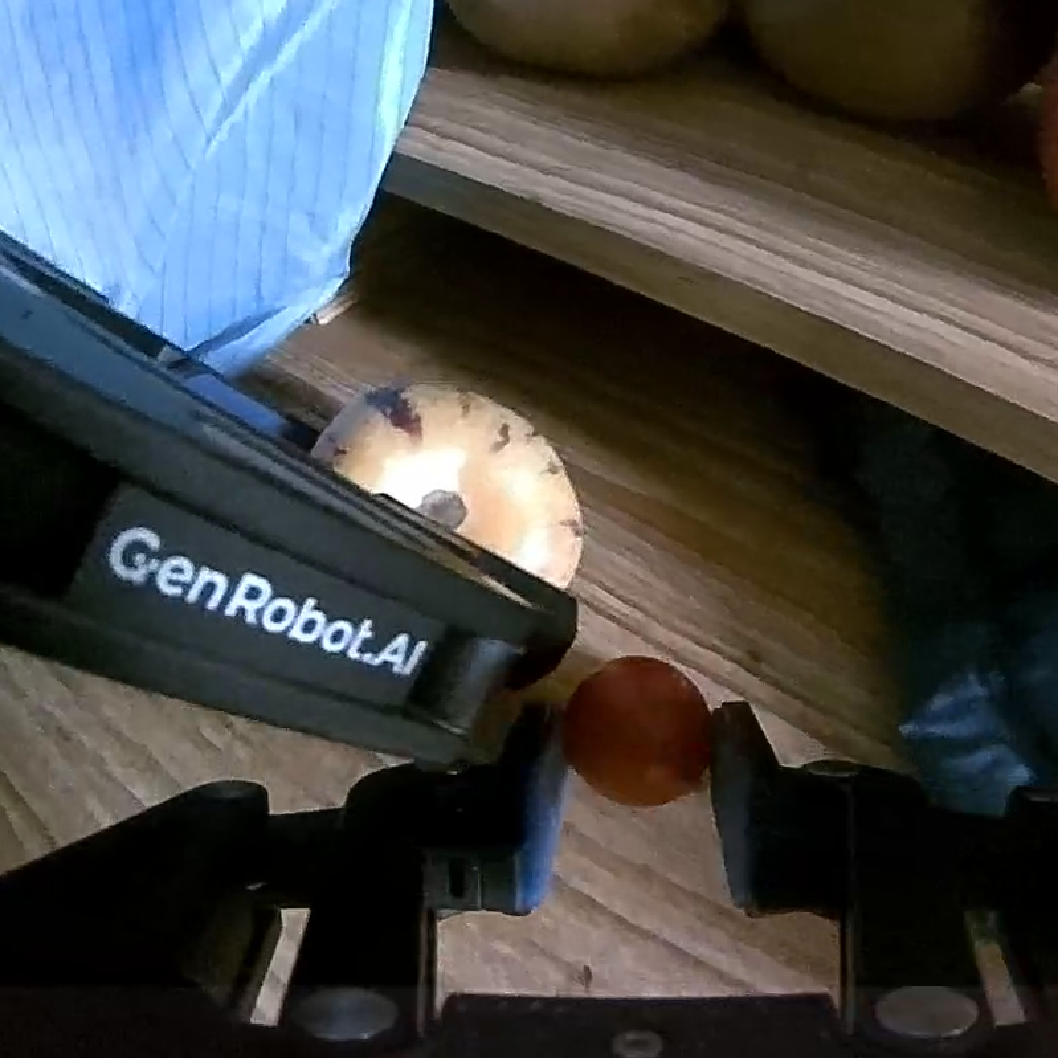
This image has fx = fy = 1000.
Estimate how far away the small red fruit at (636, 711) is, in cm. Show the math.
Actual size ~ 2.0 cm
Edges: (636, 656), (636, 807)
Size in pixels = 807 - 656 = 151 px
Depth = focal length * actual size / size in pixels = 1000 * 2.0 / 151 = 13.2 cm
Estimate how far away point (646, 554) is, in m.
0.20
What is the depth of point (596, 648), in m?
0.19
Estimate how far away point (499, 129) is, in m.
0.19
